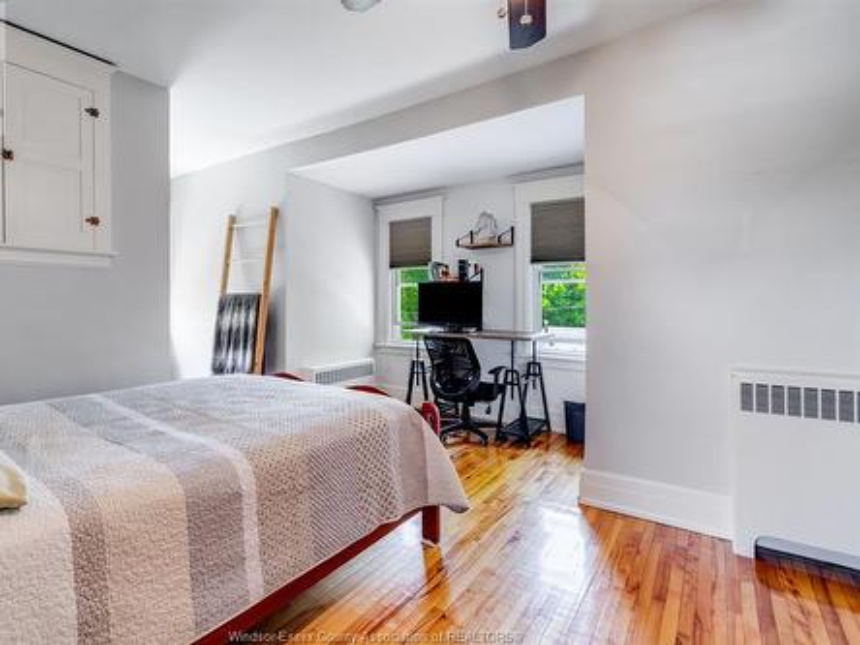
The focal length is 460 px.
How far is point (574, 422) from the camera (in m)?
3.60
